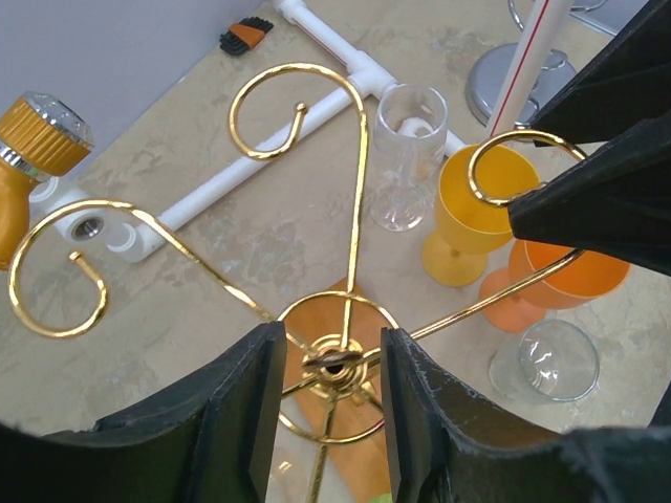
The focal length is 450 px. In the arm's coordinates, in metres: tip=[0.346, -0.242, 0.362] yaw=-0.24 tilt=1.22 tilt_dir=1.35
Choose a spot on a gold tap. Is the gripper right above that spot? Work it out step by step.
Gold tap: pixel (41, 146)
Spot straight below the gripper: (359, 401)
Error right in the image ≈ -0.147 m
Error up in the image ≈ 0.097 m
Image right, in the arm's axes = (cos(yaw), sin(yaw)) = (cos(-0.24), sin(-0.24)) = (0.971, -0.238)
Image up, in the arm's axes = (-sin(yaw), cos(yaw)) = (0.238, 0.971)
Move = error right · image right + error up · image up = -0.147 · (0.971, -0.238) + 0.097 · (0.238, 0.971) = (-0.120, 0.129) m
New position = tip + move = (0.346, -0.242) + (-0.120, 0.129) = (0.226, -0.113) m
Length of the move = √((-0.120)² + 0.129²) = 0.176 m
Lined up (within 0.02 m)? 0.176 ≥ 0.02, so no
